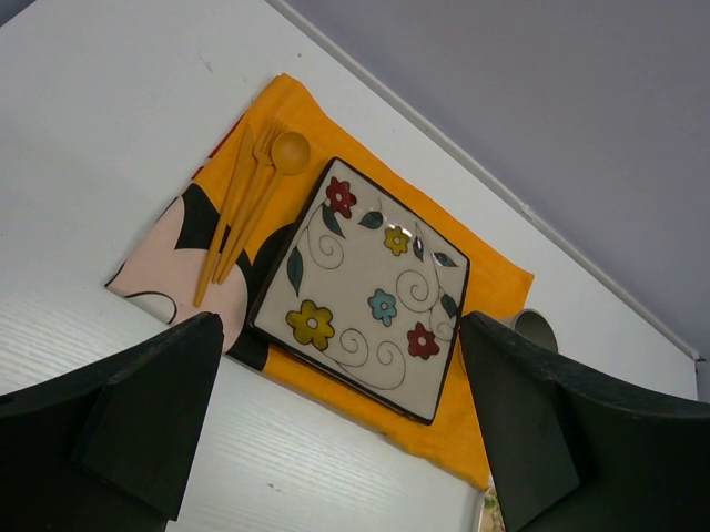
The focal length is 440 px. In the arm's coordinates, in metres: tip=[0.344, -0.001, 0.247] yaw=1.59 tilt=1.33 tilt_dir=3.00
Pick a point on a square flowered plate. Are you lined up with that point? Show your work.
Square flowered plate: pixel (361, 296)
Going straight down, the gripper lands at: (188, 393)
Error right in the image ≈ 0.148 m
Error up in the image ≈ 0.100 m
Image right, in the arm's axes = (cos(yaw), sin(yaw)) = (cos(1.59), sin(1.59)) = (-0.019, 1.000)
Image up, in the arm's axes = (-sin(yaw), cos(yaw)) = (-1.000, -0.019)
Move = error right · image right + error up · image up = 0.148 · (-0.019, 1.000) + 0.100 · (-1.000, -0.019) = (-0.103, 0.146) m
Goal = tip + move = (0.344, -0.001) + (-0.103, 0.146) = (0.241, 0.145) m
Distance to move = √((-0.103)² + 0.146²) = 0.179 m
Lined up (within 0.02 m)? 0.179 ≥ 0.02, so no
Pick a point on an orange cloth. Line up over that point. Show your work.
Orange cloth: pixel (499, 285)
Going straight down, the gripper lands at: (188, 393)
Error right in the image ≈ 0.361 m
Error up in the image ≈ 0.155 m
Image right, in the arm's axes = (cos(yaw), sin(yaw)) = (cos(1.59), sin(1.59)) = (-0.019, 1.000)
Image up, in the arm's axes = (-sin(yaw), cos(yaw)) = (-1.000, -0.019)
Move = error right · image right + error up · image up = 0.361 · (-0.019, 1.000) + 0.155 · (-1.000, -0.019) = (-0.162, 0.358) m
Goal = tip + move = (0.344, -0.001) + (-0.162, 0.358) = (0.182, 0.357) m
Distance to move = √((-0.162)² + 0.358²) = 0.393 m
Lined up before the move (within 0.02 m)? 0.393 ≥ 0.02, so no
